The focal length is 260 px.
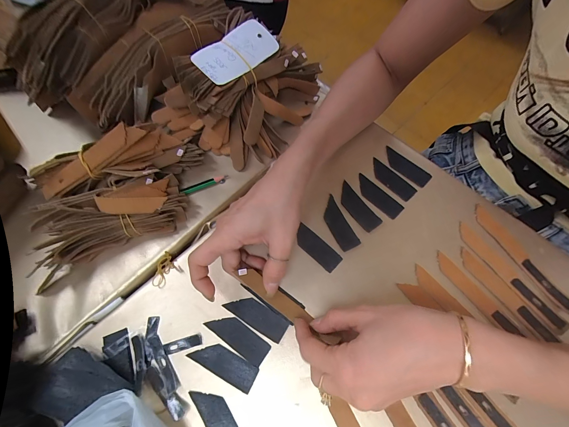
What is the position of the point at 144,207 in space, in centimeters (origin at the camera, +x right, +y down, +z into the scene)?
(-14.6, -0.6, 27.7)

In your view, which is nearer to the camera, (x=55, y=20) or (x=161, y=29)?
(x=55, y=20)

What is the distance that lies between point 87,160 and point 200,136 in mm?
126

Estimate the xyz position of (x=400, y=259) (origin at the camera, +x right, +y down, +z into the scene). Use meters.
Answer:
(0.125, 0.049, 0.285)

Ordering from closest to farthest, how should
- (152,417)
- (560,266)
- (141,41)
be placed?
1. (152,417)
2. (560,266)
3. (141,41)

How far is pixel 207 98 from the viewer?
12.01 inches

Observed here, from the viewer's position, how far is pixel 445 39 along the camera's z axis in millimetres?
279

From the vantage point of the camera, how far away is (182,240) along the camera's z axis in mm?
300

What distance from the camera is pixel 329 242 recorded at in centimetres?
29.3

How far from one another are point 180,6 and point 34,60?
200 millimetres

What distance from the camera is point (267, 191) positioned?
236 mm

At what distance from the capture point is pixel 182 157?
31.3cm

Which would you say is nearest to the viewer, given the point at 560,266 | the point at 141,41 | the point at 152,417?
the point at 152,417

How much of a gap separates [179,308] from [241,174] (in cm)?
16.5

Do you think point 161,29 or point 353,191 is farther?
point 161,29

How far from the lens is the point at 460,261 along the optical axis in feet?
0.92

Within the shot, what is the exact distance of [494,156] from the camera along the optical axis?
359 mm

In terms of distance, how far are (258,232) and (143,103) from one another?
0.830 feet

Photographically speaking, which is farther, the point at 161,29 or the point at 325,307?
the point at 161,29

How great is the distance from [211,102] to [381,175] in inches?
8.70

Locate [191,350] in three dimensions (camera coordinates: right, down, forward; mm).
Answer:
(-89, 131, 253)

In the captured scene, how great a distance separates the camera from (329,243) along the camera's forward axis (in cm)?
29.3

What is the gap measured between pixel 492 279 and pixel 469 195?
0.319 feet
